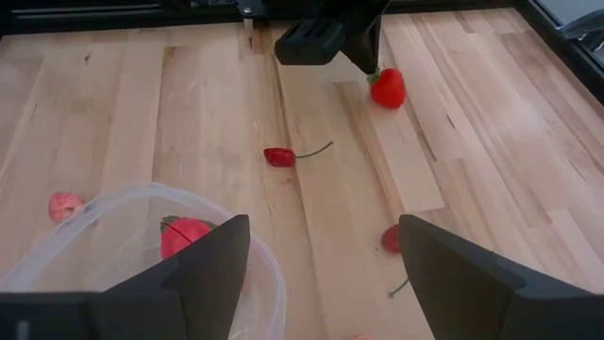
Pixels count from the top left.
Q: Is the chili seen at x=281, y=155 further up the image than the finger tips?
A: yes
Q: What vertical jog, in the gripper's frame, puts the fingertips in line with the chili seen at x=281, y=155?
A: down: 1.3 inches
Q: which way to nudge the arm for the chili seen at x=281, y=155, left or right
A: left
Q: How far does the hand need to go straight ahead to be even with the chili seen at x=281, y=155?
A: 7.4 inches
